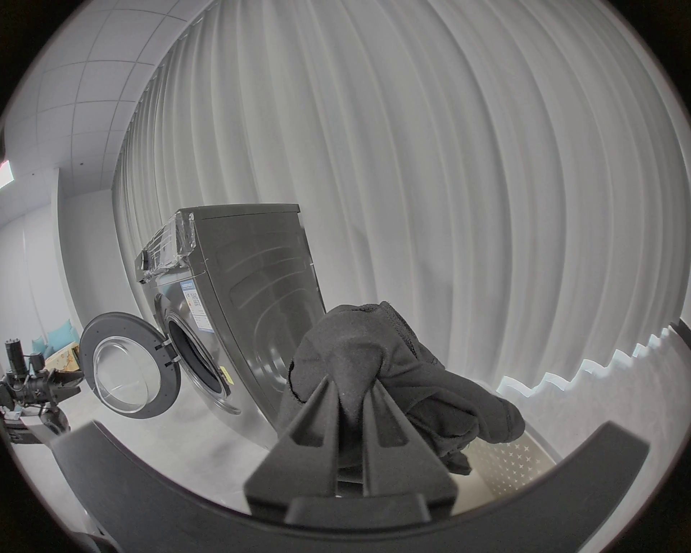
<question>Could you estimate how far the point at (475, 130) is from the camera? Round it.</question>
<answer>It's 0.36 meters away.</answer>
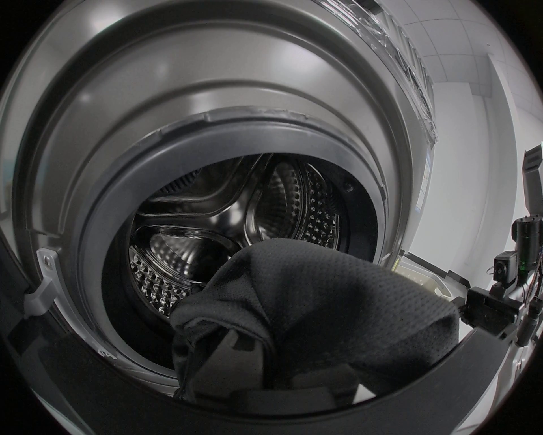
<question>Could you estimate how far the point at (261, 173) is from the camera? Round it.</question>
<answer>It's 0.37 meters away.</answer>
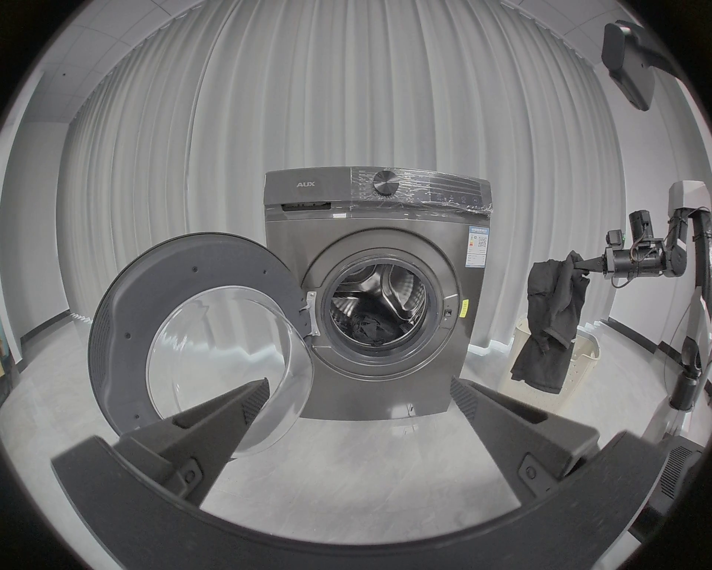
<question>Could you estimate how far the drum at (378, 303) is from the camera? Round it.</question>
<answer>It's 0.82 meters away.</answer>
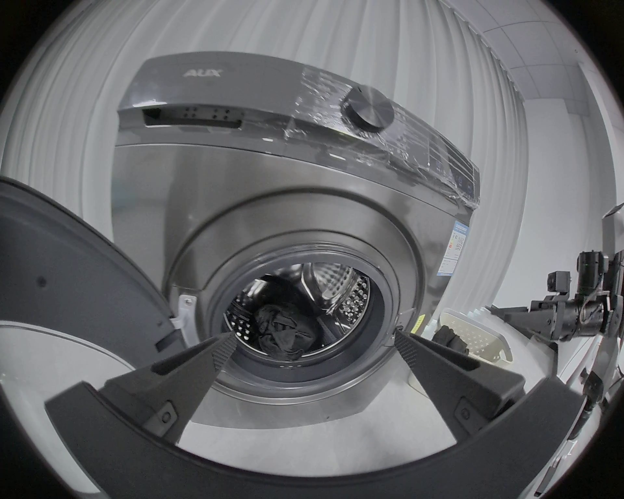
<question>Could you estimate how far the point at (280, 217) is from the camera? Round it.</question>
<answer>It's 0.19 meters away.</answer>
